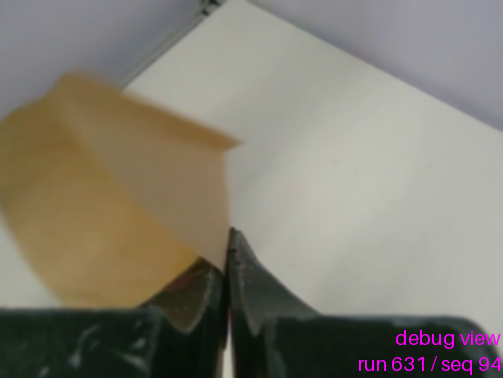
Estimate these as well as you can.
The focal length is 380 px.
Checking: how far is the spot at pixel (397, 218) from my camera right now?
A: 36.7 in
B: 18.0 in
B
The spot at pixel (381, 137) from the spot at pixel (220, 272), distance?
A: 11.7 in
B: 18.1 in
B
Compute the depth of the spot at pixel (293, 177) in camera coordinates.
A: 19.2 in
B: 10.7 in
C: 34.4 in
A
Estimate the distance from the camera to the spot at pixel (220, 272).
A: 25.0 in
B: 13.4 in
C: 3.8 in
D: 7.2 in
C
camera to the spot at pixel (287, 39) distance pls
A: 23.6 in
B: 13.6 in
A
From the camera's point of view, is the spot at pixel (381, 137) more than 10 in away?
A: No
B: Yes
B
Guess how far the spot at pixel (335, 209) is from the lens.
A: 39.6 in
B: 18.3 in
B
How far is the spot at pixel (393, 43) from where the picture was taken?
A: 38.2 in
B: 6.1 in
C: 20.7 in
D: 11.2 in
C
